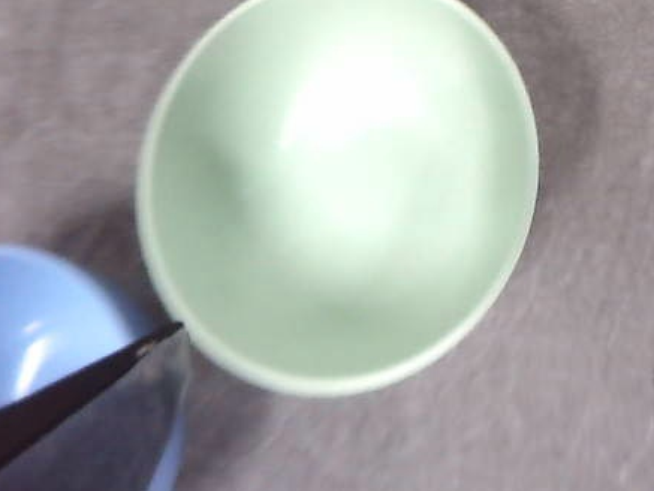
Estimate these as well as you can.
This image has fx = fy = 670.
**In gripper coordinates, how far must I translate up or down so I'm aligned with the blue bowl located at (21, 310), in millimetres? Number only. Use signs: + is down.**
69

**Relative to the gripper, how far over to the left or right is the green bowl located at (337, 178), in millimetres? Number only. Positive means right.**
-36

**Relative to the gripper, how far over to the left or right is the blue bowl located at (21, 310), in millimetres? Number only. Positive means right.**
-169

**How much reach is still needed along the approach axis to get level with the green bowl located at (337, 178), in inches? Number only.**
5.6

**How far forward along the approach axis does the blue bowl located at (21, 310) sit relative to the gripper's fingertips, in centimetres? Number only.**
13.3

